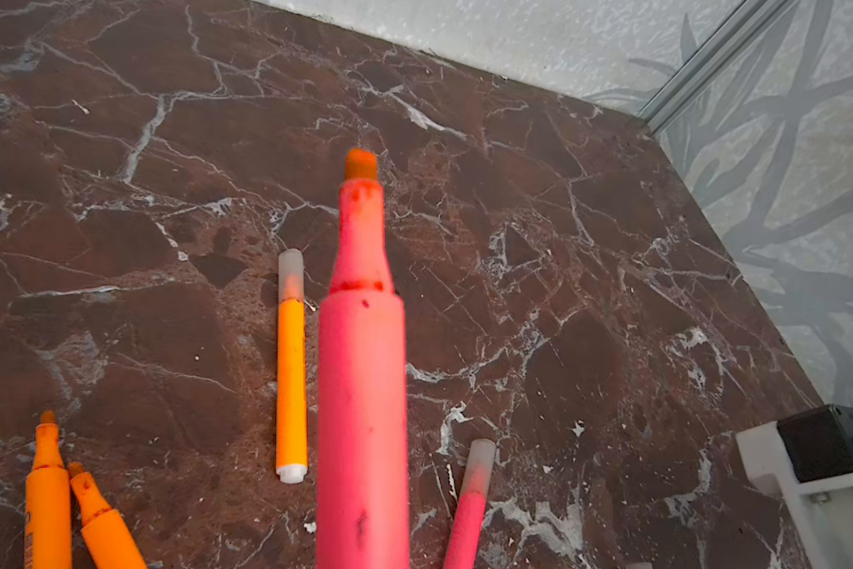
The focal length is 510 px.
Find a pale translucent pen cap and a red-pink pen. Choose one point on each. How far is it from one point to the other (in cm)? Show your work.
Pale translucent pen cap: pixel (292, 260), depth ~ 30.8 cm
Red-pink pen: pixel (362, 485), depth ~ 7.3 cm
Offset in the image plane ~ 8.5 cm
Depth offset = 30.8 - 7.3 = 23.5 cm
Straight-line distance = sqrt(offset in the image plane**2 + depth offset**2) = sqrt(8.5**2 + 23.5**2) = 25.0 cm
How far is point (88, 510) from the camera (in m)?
0.204
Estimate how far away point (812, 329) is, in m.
0.628
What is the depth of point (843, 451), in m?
0.226
